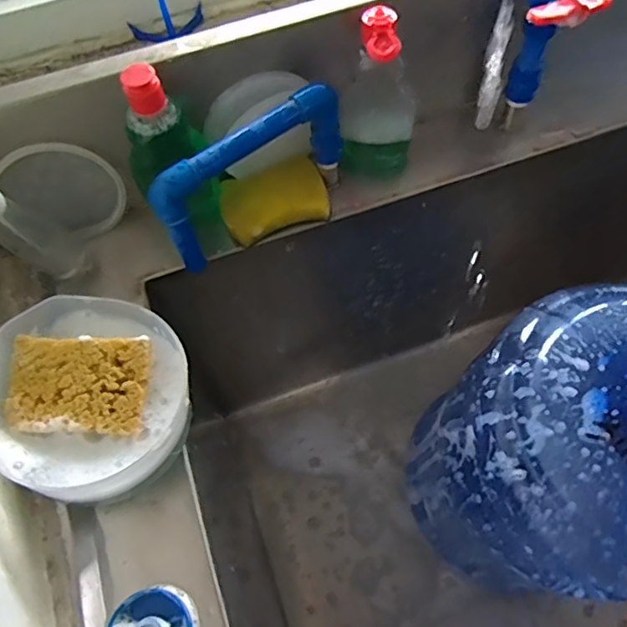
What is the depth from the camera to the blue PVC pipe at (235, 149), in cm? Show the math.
Edges: (157, 217), (338, 102)
True size parallel to the image plane ~ 18.6 cm
Size in pixels = sqrt((338 - 157)**2 + (217 - 102)**2) = 214 px
Focal length ~ 560 px
Depth = focal length * true size / size in pixels = 560 * 18.6 / 214 = 48.7 cm
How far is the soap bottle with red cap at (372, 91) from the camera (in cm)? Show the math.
Edges: (378, 4), (377, 177)
True size parallel to the image plane ~ 15.9 cm
Size in pixels = sqrt((378 - 377)**2 + (177 - 4)**2) = 173 px
Depth = focal length * true size / size in pixels = 560 * 15.9 / 173 = 51.5 cm
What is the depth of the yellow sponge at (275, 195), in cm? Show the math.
Edges: (222, 219), (325, 184)
True size parallel to the image plane ~ 10.3 cm
Size in pixels = sqrt((325 - 222)**2 + (219 - 184)**2) = 109 px
Depth = focal length * true size / size in pixels = 560 * 10.3 / 109 = 52.9 cm
